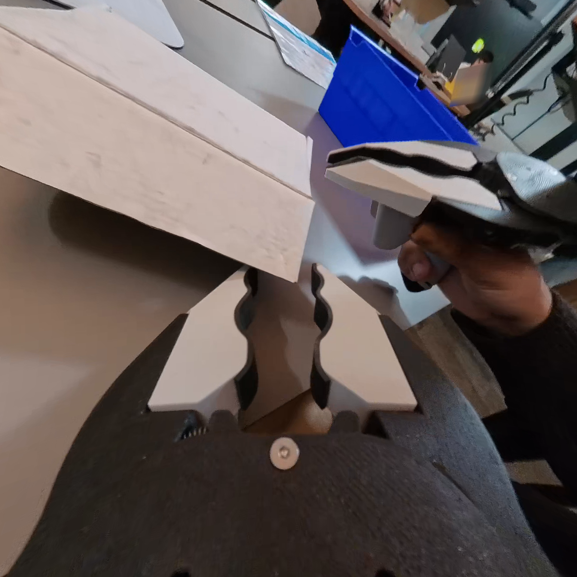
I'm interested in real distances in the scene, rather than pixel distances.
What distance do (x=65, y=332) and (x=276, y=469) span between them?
0.380 ft

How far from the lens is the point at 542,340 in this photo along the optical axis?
0.20 metres

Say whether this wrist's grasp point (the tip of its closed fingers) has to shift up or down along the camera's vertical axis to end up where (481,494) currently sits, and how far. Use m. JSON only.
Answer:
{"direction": "down", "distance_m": 0.055}

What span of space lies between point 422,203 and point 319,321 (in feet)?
0.31

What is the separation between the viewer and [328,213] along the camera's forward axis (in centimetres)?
26.7

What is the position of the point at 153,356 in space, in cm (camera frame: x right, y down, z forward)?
(-4.2, 2.1, 7.6)

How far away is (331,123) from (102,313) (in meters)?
0.42

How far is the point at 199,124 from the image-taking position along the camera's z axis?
0.399 feet

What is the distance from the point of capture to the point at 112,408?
6.2 centimetres

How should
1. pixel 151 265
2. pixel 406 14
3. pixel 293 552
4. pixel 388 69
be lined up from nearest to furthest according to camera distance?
pixel 293 552, pixel 151 265, pixel 388 69, pixel 406 14

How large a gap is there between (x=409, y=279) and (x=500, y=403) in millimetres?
1996

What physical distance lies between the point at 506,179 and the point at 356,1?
2.57 meters

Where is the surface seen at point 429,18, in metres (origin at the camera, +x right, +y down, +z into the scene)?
(1.108, -2.120, 1.901)

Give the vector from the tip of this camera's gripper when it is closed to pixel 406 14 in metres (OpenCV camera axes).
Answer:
(0.957, -2.211, 1.812)

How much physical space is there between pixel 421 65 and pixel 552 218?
2860mm

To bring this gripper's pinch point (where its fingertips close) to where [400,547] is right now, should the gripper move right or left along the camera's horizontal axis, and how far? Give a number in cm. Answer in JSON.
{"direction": "right", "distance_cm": 1.8}

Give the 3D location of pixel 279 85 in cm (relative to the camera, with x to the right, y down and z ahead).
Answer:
(-1.3, -31.6, 37.8)

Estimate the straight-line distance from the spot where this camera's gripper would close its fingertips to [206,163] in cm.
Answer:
7.0

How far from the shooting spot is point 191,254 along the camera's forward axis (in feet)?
0.52

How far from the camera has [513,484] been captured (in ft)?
0.60

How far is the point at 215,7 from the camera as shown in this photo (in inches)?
15.91

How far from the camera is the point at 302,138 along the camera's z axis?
189mm

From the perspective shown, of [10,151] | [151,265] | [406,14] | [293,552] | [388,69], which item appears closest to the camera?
[293,552]

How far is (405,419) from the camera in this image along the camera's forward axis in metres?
0.06

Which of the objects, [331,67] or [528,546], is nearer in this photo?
[528,546]

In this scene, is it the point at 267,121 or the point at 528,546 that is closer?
the point at 528,546

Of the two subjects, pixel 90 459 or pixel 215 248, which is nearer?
pixel 90 459
